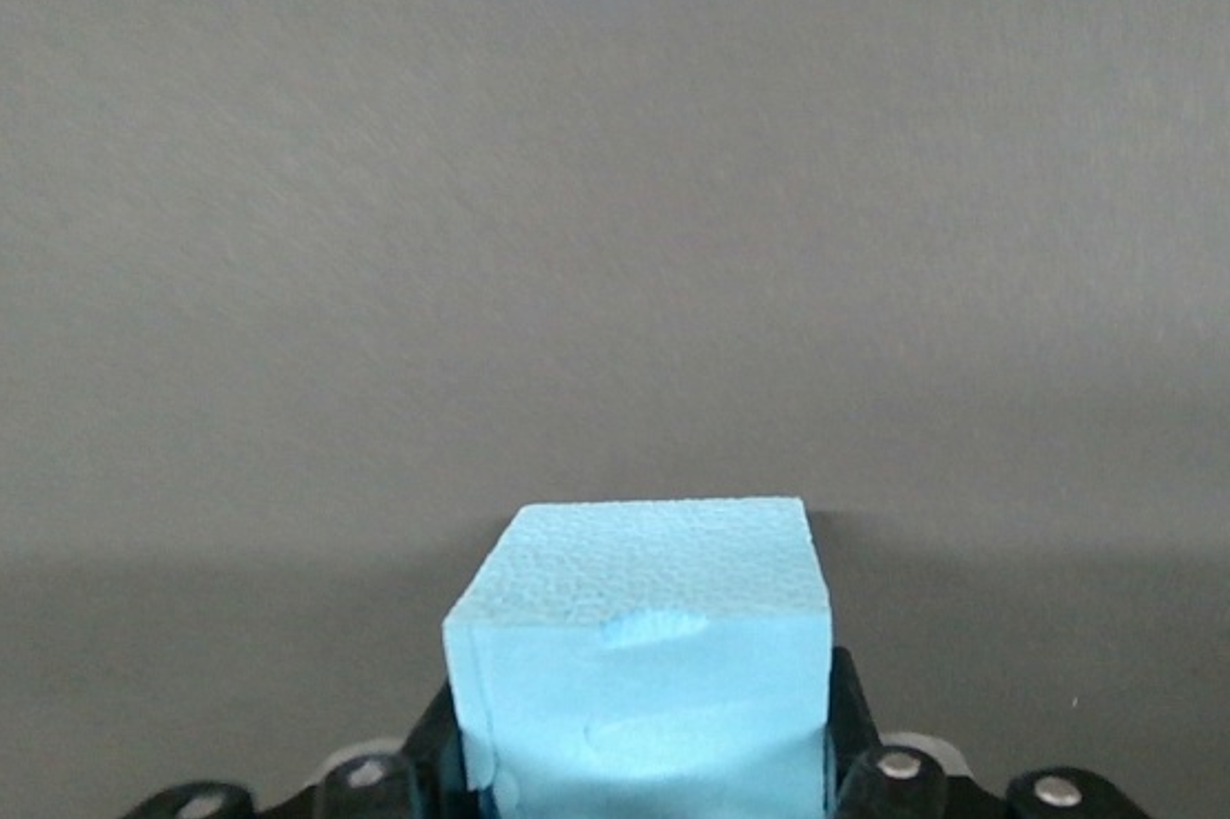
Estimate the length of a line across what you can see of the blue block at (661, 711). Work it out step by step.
Real span: about 5.6 cm
Opposite edges: (459, 711), (826, 711)
Span in the image = 826 - 459 = 367 px
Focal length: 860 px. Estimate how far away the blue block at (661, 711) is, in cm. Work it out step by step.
Distance = focal length * real span / span in the image = 860 * 5.6 / 367 = 13.1 cm
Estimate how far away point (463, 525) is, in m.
0.201
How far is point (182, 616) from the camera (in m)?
0.201
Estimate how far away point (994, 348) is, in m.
0.200
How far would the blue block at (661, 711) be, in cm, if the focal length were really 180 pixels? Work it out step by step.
Distance = focal length * real span / span in the image = 180 * 5.6 / 367 = 2.7 cm
